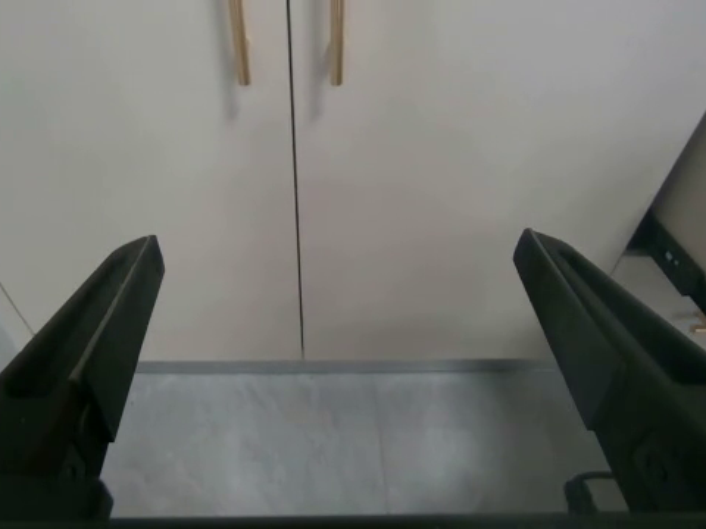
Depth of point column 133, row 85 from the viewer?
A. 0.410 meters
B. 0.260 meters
A

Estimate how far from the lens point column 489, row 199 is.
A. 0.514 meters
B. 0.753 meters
A

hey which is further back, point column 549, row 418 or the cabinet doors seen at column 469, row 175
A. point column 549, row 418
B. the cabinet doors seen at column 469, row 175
A

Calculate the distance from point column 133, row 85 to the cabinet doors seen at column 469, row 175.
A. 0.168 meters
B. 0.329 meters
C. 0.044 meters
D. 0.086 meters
B

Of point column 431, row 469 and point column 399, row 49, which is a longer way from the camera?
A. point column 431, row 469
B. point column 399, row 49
A

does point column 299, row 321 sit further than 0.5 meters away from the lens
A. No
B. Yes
B

